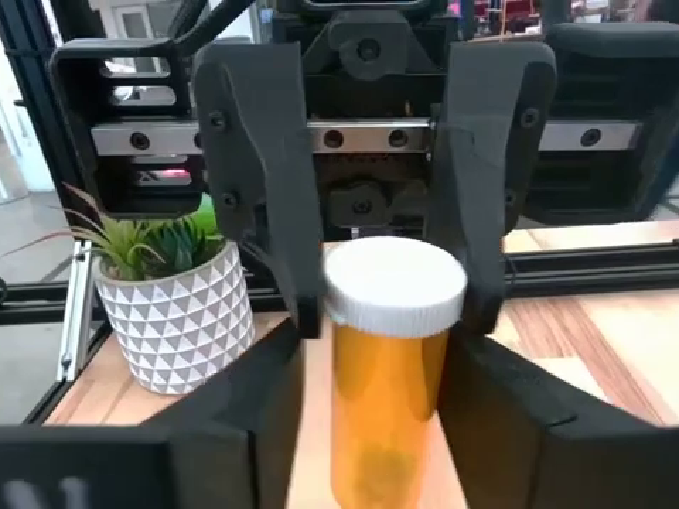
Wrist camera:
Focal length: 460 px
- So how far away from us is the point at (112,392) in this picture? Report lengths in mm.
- ~437 millimeters.
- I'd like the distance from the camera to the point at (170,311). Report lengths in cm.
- ~38.3 centimeters.
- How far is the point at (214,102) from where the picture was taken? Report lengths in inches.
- ~4.8 inches.
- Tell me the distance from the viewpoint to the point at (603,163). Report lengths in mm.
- ~160 millimeters.
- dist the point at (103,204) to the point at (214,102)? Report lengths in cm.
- ~5.9 centimeters.
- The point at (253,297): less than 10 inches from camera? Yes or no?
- No.
